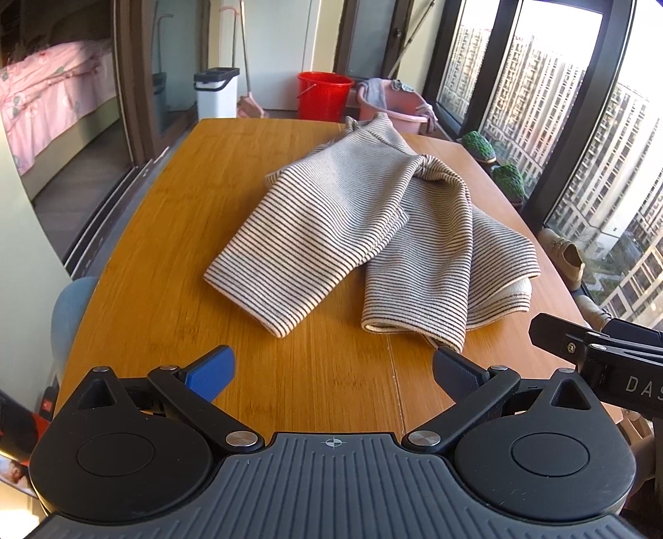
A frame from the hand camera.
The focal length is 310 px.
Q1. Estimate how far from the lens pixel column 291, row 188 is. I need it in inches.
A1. It's roughly 9.9 in from the lens.

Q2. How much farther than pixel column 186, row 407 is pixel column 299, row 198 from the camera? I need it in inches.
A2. About 7.2 in further away.

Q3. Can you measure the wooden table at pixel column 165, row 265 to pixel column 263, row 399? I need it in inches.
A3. Best guess: 6.1 in.

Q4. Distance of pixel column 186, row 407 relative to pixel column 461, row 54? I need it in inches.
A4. Around 81.8 in, point to point.

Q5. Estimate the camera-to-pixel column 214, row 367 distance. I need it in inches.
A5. That's 4.4 in.

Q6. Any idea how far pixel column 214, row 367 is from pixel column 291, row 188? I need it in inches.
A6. It comes to 7.0 in.

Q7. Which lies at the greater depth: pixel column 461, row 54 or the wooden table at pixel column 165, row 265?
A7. It's pixel column 461, row 54.

